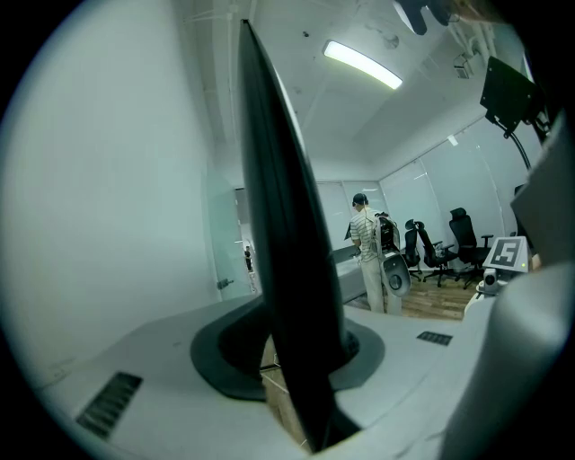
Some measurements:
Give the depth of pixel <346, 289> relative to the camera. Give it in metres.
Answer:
2.172
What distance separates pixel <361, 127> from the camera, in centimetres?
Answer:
231.7
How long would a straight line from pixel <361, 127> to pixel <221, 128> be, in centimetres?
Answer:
278.3
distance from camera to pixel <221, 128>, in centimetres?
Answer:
175.8
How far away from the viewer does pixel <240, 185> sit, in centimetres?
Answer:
201.1
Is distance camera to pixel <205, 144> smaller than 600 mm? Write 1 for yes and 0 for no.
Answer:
0
